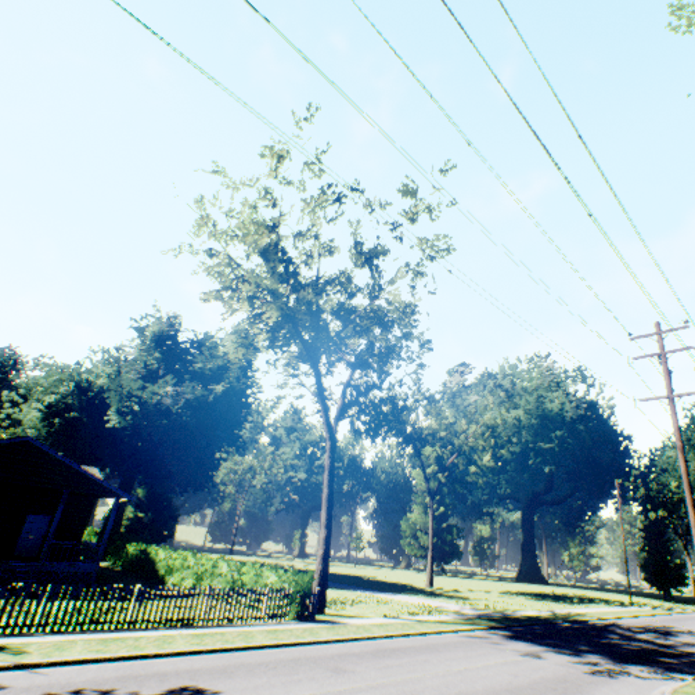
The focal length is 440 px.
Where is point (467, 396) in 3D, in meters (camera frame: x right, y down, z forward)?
(21.29, 8.80, 76.24)

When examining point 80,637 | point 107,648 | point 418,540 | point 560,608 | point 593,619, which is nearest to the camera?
point 107,648

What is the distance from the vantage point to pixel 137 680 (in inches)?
399

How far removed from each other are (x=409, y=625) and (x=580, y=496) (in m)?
70.7

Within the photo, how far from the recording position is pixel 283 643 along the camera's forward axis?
1431cm

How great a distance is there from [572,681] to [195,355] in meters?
38.4

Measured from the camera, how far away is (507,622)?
22.7 meters

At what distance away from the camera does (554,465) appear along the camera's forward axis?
209 feet

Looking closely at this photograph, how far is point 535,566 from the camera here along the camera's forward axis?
6887cm

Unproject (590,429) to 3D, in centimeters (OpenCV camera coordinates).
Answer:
(3688, 1259, 6395)

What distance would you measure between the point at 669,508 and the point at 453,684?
6534cm

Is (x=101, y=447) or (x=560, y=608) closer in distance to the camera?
(x=560, y=608)

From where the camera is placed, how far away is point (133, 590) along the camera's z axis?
15246mm

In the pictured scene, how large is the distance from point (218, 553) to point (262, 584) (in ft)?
211

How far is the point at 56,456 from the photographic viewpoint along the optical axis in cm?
2392

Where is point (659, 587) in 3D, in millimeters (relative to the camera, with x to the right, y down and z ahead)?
(46948, 36180, 62317)

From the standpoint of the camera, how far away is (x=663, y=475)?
58.4m

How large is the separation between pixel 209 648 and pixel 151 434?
27801 mm

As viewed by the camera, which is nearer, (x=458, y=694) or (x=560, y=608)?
(x=458, y=694)

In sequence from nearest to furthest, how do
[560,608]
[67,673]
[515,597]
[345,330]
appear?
[67,673]
[345,330]
[560,608]
[515,597]

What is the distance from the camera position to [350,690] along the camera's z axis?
1039 cm

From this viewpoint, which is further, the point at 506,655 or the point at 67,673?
the point at 506,655

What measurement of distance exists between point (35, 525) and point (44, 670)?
804 inches
